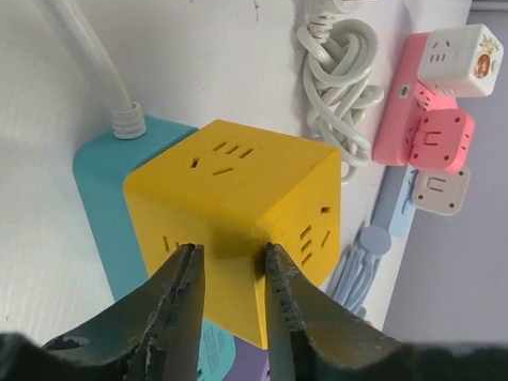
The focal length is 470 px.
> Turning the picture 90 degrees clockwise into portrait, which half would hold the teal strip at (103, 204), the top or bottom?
Top
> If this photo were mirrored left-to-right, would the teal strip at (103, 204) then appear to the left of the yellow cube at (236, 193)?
No
